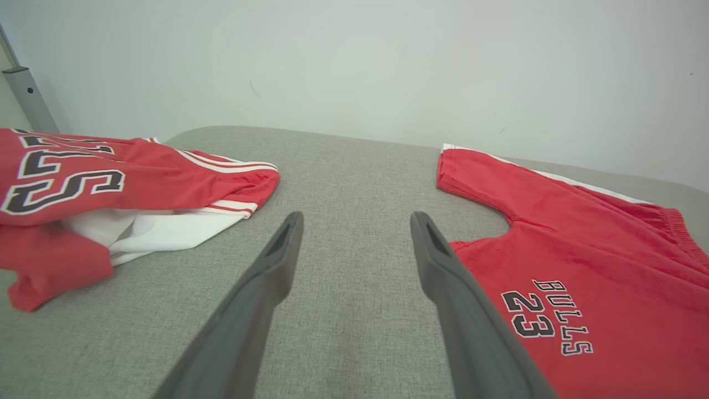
lens-to-garment at [581, 261] distance: 23.4 centimetres
the point at [106, 119] distance to camera: 61.4 centimetres
the point at [124, 255] vs the point at [608, 31] nearer: the point at [124, 255]
camera-nearest of the point at [551, 137] and the point at [636, 322]: the point at [636, 322]
the point at [611, 320] z distance from camera: 20.1 centimetres
the point at [85, 305] depth estimate: 18.0 centimetres
true distance the garment at [581, 261] to the point at [611, 320]: 5.1 centimetres
